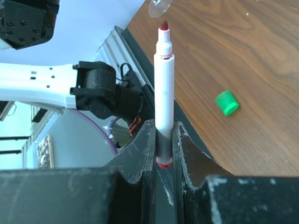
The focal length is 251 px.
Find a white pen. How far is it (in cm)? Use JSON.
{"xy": [163, 83], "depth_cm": 11.4}
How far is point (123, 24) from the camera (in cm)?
72.3
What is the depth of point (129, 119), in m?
0.503
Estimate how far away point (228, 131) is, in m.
0.376
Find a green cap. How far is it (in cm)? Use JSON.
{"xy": [228, 103], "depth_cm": 37.2}
